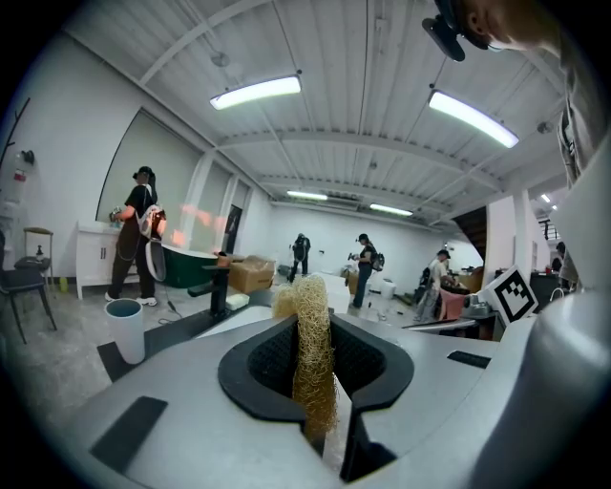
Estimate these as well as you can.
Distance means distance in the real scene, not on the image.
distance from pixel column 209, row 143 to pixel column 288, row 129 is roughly 1.76 metres
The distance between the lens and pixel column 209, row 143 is 2.28 metres.
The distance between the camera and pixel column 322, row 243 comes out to 4.85 metres.
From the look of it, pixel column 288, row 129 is 2.03 metres from the camera.
